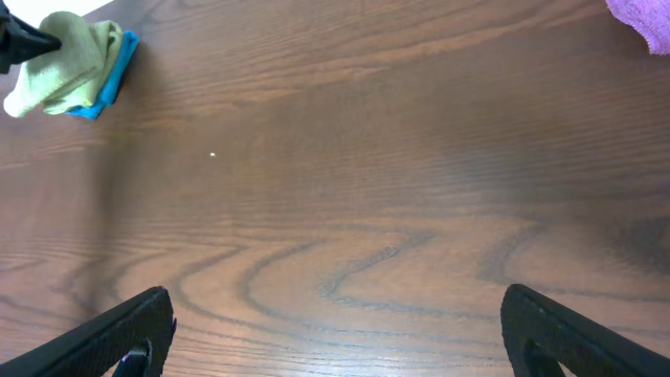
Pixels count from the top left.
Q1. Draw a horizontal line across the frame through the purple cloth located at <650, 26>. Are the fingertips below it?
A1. yes

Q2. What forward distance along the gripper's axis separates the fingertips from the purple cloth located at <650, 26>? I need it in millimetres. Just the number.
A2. 212

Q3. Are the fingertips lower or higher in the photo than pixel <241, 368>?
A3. higher

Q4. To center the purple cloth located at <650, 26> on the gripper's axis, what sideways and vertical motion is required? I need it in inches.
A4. right 9.4, then up 3.0

